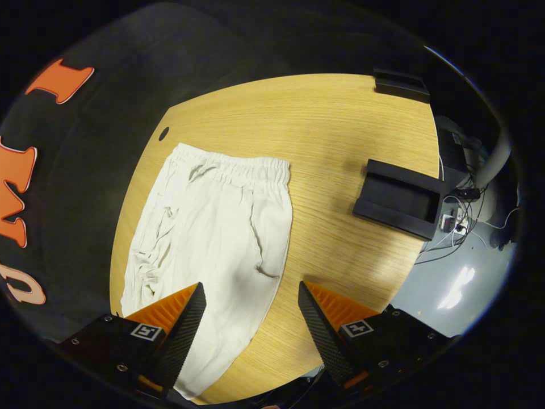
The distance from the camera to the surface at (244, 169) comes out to 233 mm.
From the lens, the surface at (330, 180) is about 180 mm away.
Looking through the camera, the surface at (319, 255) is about 164 mm away.
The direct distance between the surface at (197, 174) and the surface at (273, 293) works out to 220 mm.
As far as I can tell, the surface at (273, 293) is 171 mm from the camera.
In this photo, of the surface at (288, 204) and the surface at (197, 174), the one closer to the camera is the surface at (288, 204).
